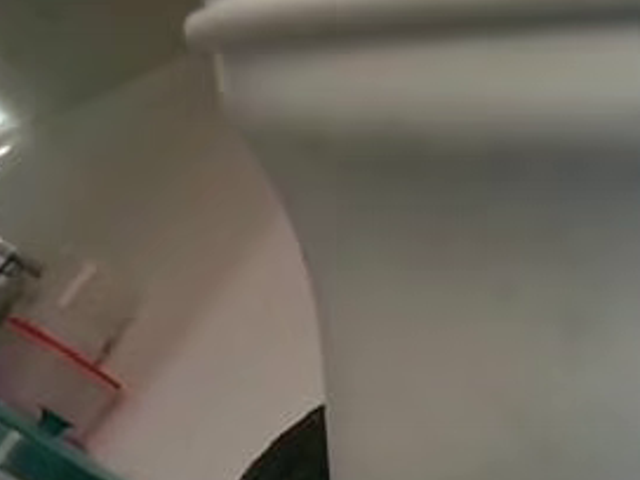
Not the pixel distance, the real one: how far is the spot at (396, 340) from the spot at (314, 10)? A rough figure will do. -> 1 inch
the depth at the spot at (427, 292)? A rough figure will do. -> 2 inches
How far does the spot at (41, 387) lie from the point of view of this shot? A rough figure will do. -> 44 inches
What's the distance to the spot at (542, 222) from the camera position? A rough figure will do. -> 2 inches
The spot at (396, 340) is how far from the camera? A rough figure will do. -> 2 inches
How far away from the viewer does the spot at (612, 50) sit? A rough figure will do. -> 2 inches
